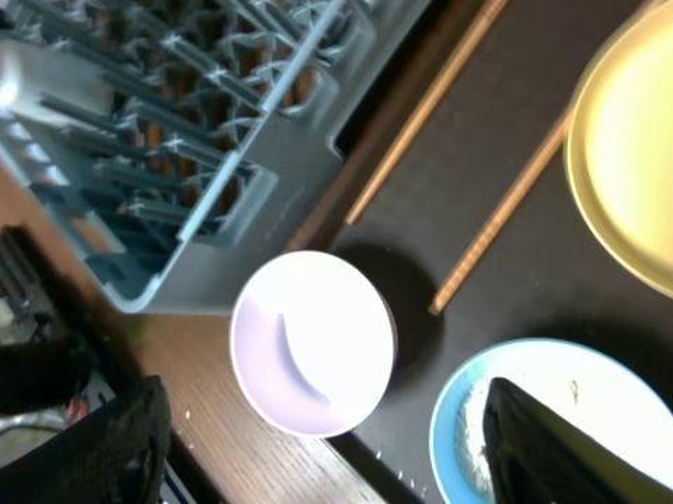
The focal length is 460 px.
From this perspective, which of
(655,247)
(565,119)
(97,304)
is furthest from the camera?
(97,304)

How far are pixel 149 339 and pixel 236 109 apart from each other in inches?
8.77

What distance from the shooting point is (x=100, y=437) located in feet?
0.220

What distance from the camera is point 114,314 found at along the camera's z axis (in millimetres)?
437

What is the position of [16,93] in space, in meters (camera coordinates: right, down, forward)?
(-0.267, -0.133, 0.367)

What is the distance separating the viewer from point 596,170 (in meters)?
0.274

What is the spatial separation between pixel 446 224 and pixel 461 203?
17 mm

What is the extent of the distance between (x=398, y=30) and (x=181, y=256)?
0.665 ft

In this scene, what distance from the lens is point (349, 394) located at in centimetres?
31.8

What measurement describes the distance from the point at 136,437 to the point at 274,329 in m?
0.267

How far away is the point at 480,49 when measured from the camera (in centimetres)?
31.0

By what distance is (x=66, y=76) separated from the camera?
40.2 centimetres

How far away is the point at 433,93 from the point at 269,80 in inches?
5.32

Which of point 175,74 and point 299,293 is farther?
point 175,74

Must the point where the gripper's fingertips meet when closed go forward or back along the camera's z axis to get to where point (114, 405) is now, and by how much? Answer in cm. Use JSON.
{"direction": "back", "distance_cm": 1.9}

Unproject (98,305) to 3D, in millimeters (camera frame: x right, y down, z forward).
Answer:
(-239, 54, 447)

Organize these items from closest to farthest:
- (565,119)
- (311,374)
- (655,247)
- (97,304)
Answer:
(655,247) → (565,119) → (311,374) → (97,304)

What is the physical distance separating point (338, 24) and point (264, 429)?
296 millimetres

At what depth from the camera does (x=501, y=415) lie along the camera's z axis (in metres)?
0.087

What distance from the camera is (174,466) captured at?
15.02 inches

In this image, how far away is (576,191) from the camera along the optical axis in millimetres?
265

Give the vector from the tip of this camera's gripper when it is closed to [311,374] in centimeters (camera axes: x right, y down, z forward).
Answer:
(-1.5, 5.6, 24.2)

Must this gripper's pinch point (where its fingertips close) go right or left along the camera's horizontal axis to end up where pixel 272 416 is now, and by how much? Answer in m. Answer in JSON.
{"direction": "left", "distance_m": 0.040}

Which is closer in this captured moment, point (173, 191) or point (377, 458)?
point (377, 458)

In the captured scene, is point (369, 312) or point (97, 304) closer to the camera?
point (369, 312)

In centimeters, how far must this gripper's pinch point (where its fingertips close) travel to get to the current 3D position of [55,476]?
5.0

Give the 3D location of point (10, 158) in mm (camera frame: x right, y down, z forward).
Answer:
(-273, -78, 369)
